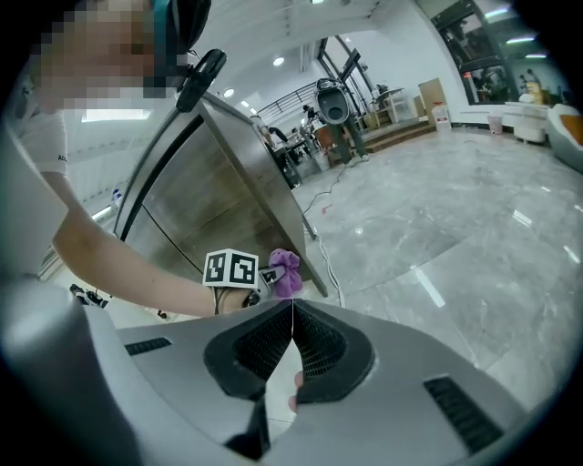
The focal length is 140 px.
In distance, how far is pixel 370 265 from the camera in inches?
20.60

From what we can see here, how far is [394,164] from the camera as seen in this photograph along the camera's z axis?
3.948 ft

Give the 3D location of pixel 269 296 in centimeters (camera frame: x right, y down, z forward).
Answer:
(-4.9, 13.1, 26.3)

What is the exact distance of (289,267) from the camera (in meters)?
0.37

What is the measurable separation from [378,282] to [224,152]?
621 millimetres

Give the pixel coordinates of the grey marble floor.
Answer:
[436,236]

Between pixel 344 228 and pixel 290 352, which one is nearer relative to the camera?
pixel 290 352

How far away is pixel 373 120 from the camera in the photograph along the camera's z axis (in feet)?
9.83

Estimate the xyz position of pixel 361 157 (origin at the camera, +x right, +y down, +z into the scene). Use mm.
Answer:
(1044, -1140, 1848)

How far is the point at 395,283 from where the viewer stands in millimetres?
408

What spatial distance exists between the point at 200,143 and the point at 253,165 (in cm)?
14.7

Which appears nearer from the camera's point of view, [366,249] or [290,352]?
[290,352]

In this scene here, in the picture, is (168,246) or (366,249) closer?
(168,246)

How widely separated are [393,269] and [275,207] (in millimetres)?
489

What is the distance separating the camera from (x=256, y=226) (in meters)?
0.36

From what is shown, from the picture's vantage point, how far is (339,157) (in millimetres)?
2443

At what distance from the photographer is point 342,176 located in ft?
5.50

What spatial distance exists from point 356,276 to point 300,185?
7.238ft
